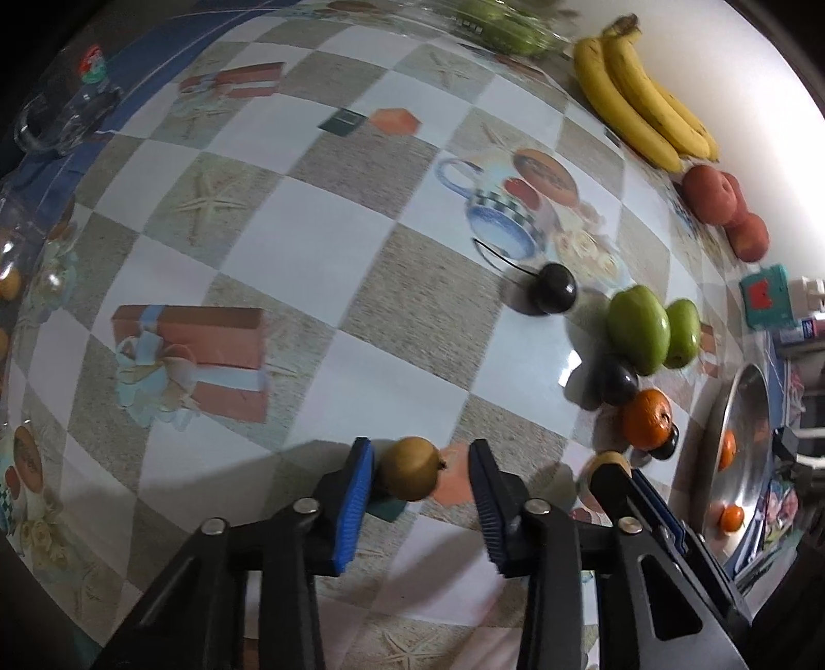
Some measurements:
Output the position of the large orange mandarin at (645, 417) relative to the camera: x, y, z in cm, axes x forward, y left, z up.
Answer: [14.4, -12.9, -3.1]
